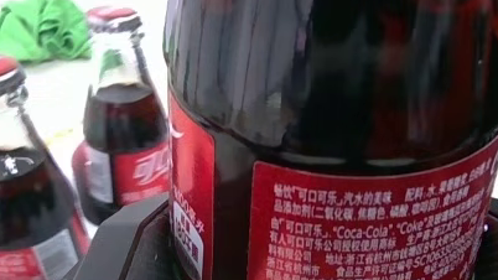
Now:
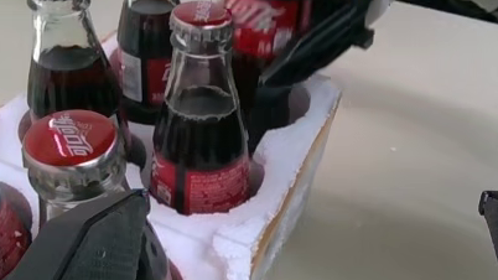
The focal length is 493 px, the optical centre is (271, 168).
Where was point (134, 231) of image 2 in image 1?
on the gripper
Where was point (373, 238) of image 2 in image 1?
out of view
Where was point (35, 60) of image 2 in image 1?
out of view
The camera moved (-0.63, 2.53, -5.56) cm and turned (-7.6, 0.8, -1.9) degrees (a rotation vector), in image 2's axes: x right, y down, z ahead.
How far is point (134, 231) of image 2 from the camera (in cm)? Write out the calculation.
Same point in image 1: it moves with the camera, so can't triangulate
Depth by eye ~ 9.6 cm
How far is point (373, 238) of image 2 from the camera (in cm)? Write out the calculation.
Same point in image 1: out of view, so can't triangulate
Depth by eye ~ 37.4 cm
